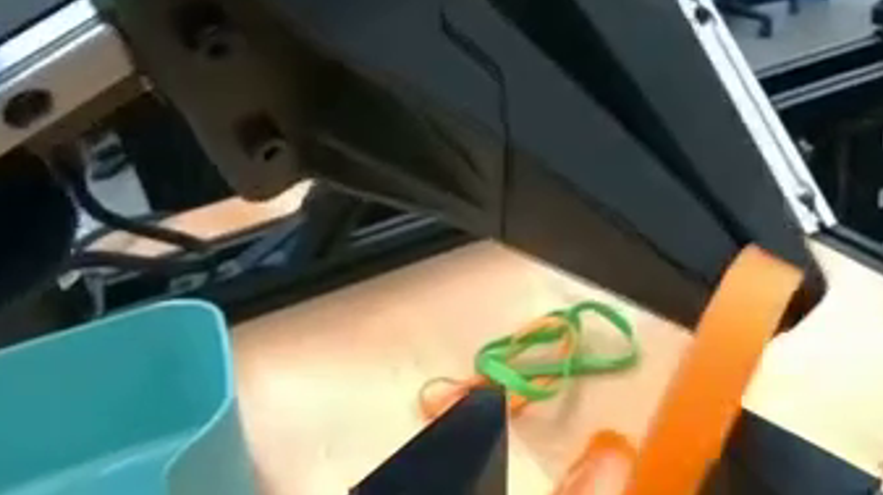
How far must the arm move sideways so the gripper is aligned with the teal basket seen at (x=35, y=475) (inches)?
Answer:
7.8 inches to the left.
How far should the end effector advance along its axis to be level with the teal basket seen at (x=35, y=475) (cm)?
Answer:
18.4 centimeters.
